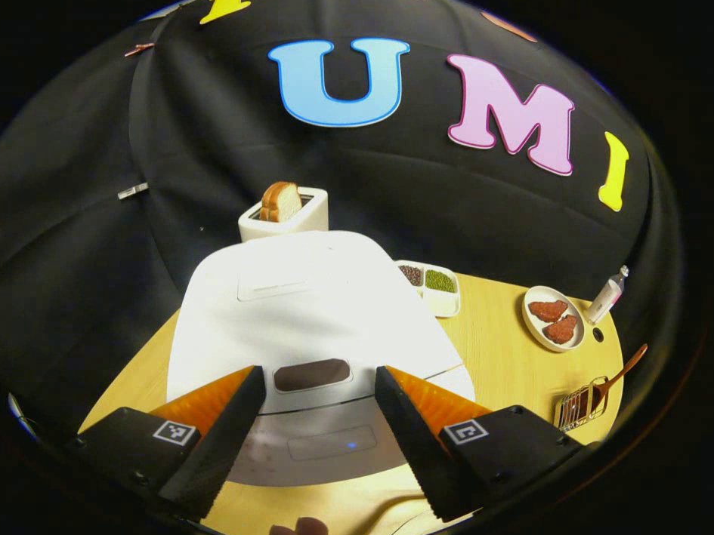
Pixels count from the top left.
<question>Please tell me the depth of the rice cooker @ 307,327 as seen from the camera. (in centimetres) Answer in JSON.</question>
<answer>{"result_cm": 18.8}</answer>
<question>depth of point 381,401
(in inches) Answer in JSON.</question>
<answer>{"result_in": 5.2}</answer>
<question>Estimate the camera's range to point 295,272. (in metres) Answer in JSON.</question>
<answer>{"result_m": 0.241}</answer>
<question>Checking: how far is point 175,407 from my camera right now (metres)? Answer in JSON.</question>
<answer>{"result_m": 0.072}</answer>
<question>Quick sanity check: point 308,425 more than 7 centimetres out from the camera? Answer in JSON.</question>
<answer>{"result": true}</answer>
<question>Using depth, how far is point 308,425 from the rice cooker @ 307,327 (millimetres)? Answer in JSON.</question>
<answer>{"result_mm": 90}</answer>
